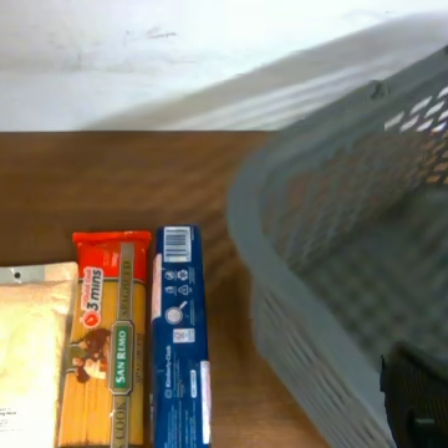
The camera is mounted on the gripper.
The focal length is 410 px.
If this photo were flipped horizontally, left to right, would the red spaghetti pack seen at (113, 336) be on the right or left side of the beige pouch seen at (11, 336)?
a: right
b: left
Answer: b: left
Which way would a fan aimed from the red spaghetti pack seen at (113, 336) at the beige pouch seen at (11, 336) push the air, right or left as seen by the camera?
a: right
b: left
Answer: b: left
